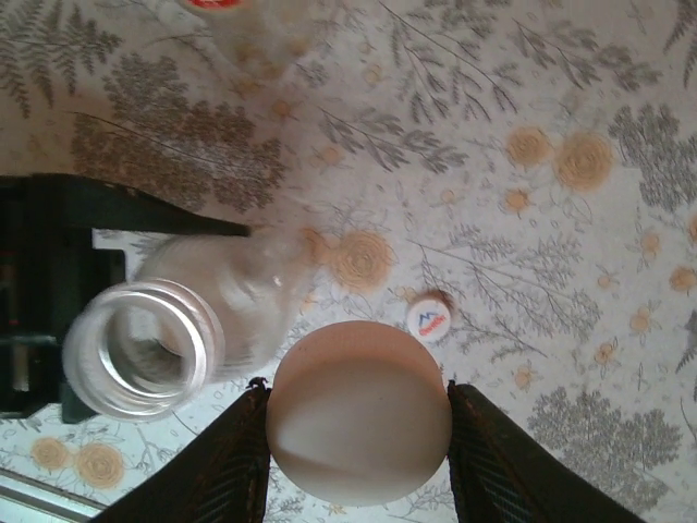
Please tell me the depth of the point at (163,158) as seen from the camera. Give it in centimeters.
30.3 cm
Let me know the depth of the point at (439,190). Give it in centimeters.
30.3 cm
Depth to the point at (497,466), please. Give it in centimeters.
6.2 cm
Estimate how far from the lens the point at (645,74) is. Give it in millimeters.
290 mm
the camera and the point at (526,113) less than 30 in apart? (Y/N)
Y
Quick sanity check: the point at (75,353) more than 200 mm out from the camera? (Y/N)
N
